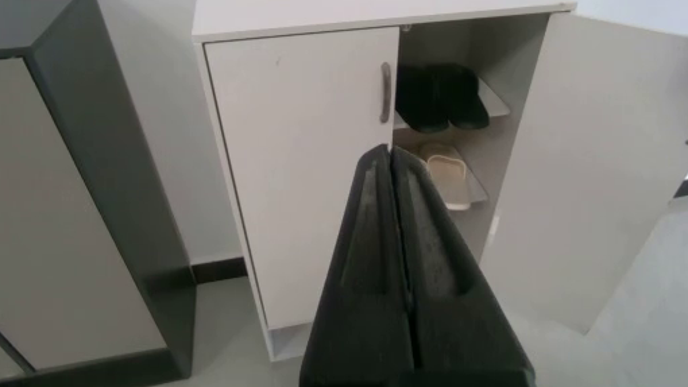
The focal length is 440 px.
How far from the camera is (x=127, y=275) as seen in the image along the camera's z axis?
2.404 ft

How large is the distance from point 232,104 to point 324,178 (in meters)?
0.182

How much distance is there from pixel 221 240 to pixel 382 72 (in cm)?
67.6

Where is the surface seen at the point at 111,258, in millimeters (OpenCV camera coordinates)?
(-358, 99, 701)

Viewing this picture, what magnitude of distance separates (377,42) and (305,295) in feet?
1.670

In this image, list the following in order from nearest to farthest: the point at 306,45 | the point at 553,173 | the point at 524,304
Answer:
the point at 306,45, the point at 553,173, the point at 524,304

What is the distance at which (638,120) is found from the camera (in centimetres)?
59.6

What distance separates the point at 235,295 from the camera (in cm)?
113.1

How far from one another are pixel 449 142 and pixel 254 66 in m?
0.572

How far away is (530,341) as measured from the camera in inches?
41.52

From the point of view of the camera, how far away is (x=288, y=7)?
22.44 inches

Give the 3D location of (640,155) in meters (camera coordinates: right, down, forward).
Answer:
(0.413, -0.053, 0.620)

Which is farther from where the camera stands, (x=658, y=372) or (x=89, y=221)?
(x=658, y=372)

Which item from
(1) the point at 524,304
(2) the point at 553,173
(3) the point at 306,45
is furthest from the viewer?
(1) the point at 524,304

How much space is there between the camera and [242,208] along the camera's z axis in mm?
688

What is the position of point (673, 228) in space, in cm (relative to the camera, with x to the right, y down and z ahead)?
(96.2, 10.2, 129.9)

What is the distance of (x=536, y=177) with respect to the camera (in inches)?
29.19

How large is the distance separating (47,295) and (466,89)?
2.494 feet

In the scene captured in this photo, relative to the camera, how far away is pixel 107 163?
67.4 cm

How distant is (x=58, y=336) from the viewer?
0.802m

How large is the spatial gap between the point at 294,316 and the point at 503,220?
1.465 ft

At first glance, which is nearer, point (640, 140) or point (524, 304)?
point (640, 140)

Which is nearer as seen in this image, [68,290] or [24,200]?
[24,200]
